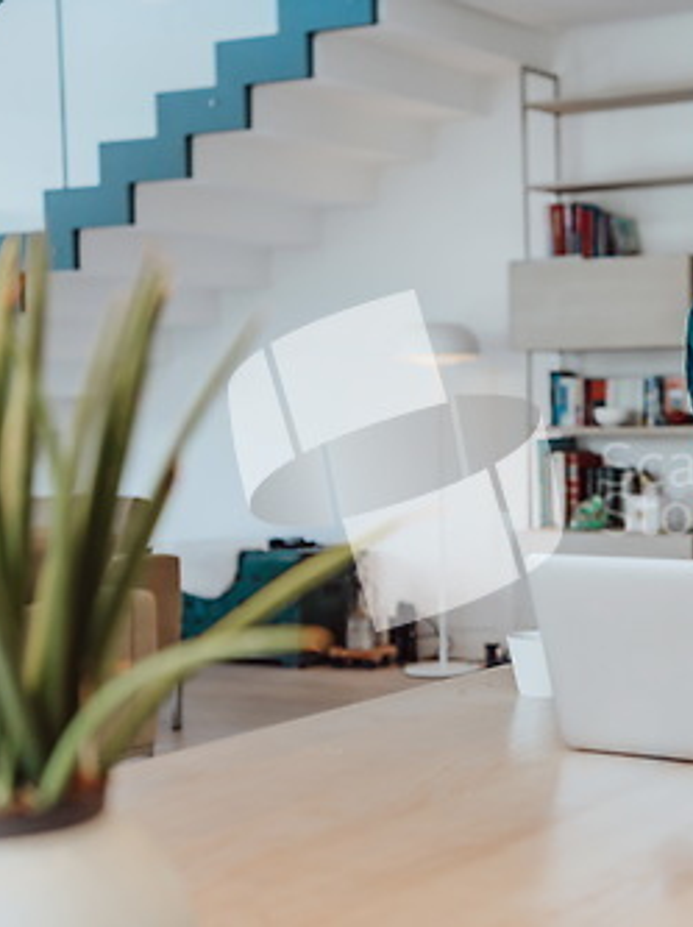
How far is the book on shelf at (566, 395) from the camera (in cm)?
711.9
